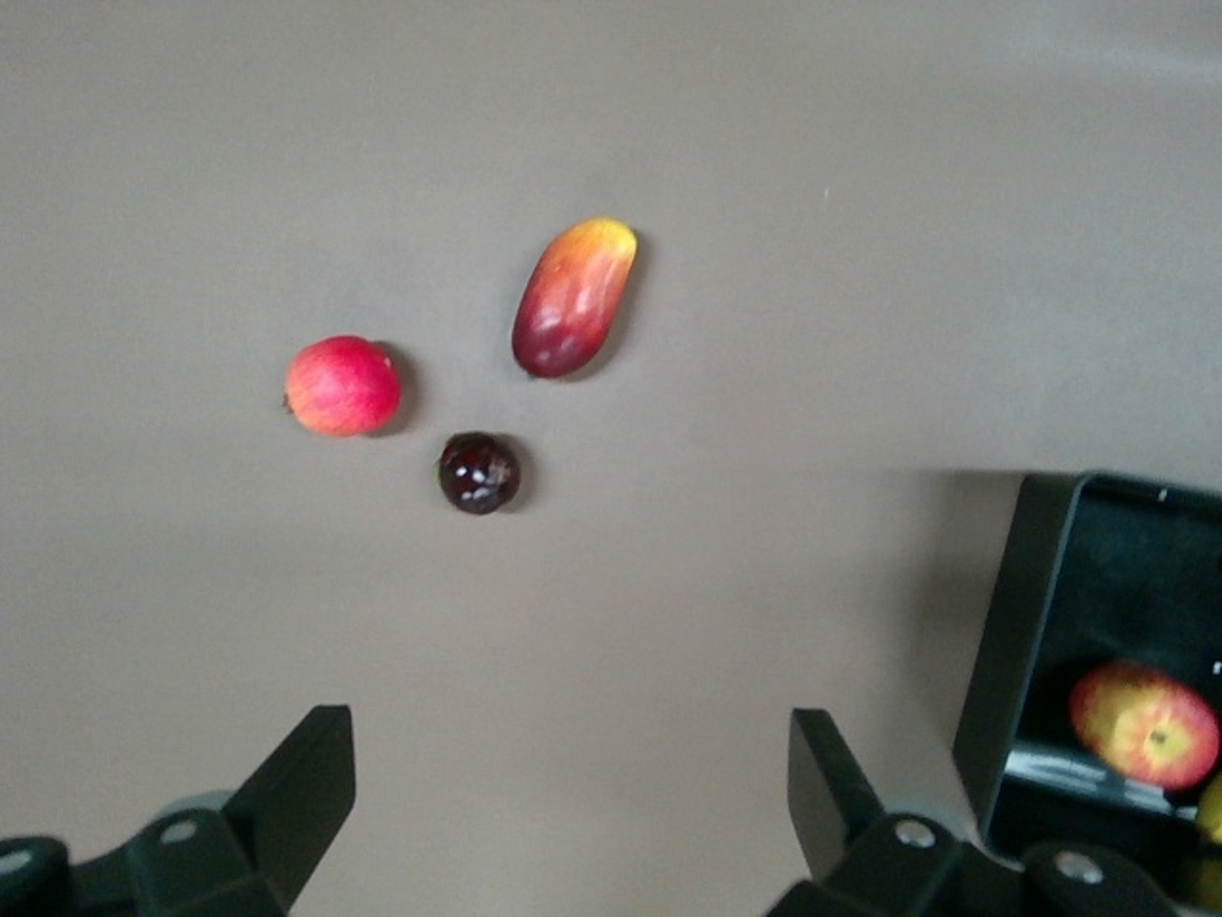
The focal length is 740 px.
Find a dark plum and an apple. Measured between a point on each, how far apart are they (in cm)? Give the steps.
Dark plum: pixel (478, 467), depth ≈ 52.9 cm
Apple: pixel (1138, 717), depth ≈ 45.1 cm
Offset in the image plane ≈ 44.7 cm
Depth offset = 52.9 − 45.1 = 7.8 cm
Distance = √(offset in the image plane² + depth offset²) = √(44.7² + 7.8²) = 45.4 cm
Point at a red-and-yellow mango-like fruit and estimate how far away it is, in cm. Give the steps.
Location: (575, 291)
Opposite edges: (541, 376), (604, 216)
Apparent span = √((604 − 541)² + (376 − 216)²) = 172 px
Real span ≈ 11.8 cm
Depth = focal length × real span / apparent span = 740 × 11.8 / 172 = 50.8 cm
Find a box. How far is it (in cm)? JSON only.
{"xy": [1110, 574], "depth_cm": 50.7}
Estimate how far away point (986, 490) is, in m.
0.518
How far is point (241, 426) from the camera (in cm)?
61.2
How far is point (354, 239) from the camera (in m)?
0.577
